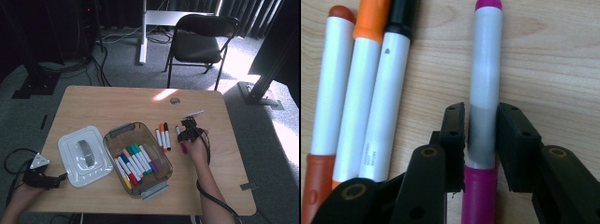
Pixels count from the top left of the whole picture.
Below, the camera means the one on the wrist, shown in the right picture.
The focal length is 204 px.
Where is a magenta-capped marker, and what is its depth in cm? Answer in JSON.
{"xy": [486, 70], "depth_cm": 8.9}
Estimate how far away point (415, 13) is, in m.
0.116
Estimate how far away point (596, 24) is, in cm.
10.7
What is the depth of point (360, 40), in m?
0.114
